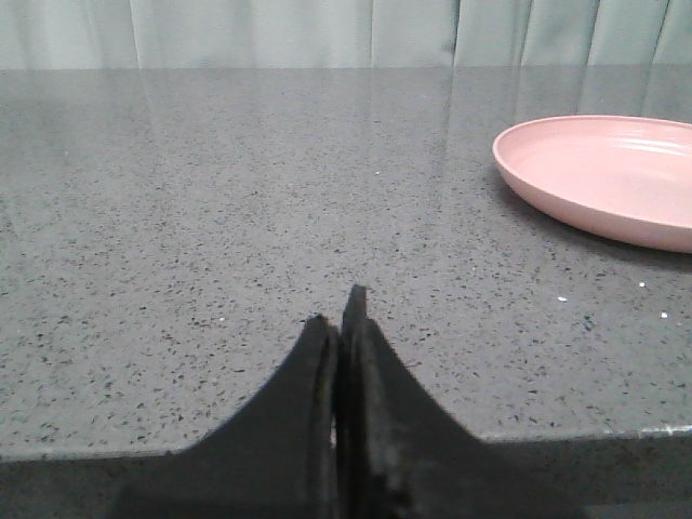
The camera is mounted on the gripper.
| viewer distance to the spot at pixel (262, 51) (meters) | 0.734 |
| Euclidean the spot at pixel (127, 191)–the spot at pixel (623, 136) (meters) | 0.373 |
| the spot at pixel (623, 136) to the spot at pixel (285, 364) depth separation (meters) | 0.321 |
| the spot at pixel (304, 407) depth estimate (meters) | 0.079 |
| more distant: the spot at pixel (114, 256) or the spot at pixel (236, 163) | spot at pixel (236, 163) |
| camera-to-spot at pixel (127, 191) distance (meters) | 0.366 |
